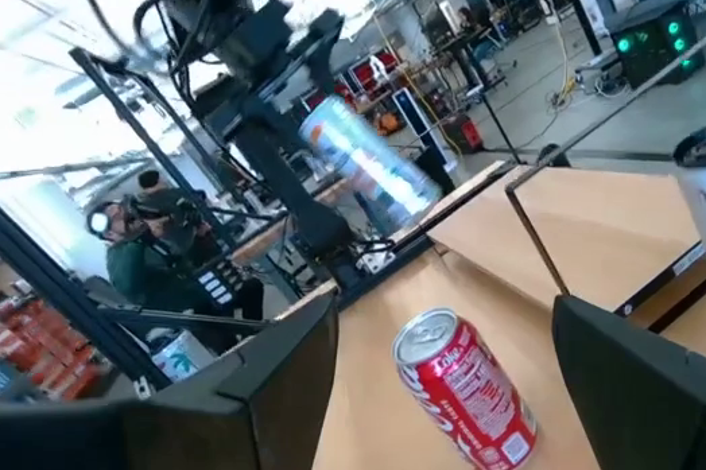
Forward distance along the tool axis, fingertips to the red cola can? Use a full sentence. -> The remaining forward travel before the fingers are even with the red cola can is 143 millimetres.
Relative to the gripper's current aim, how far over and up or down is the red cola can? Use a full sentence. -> Lining the jaws up with the red cola can requires a translation of 20 millimetres right and 134 millimetres down.
